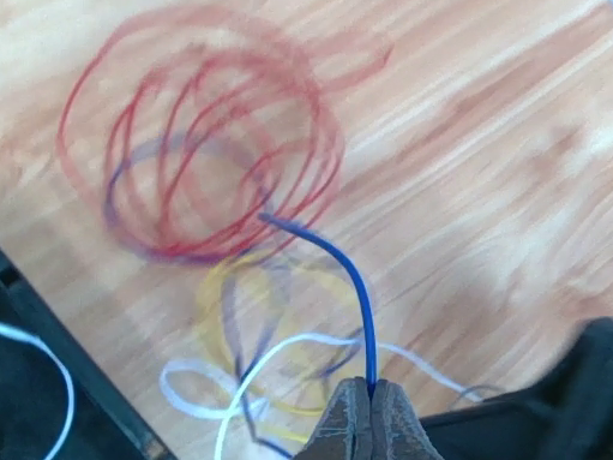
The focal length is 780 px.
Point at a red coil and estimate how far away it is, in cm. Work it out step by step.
Position in the image: (223, 150)
Endpoints: (63, 109), (341, 160)
Span in the image = √((341 - 63)² + (160 - 109)²) = 283 px
Actual span ≈ 14.9 cm
Depth = focal length · actual span / span in the image = 780 · 14.9 / 283 = 41.1 cm
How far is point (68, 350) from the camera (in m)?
0.307
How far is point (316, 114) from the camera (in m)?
0.442
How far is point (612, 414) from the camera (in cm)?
25.7
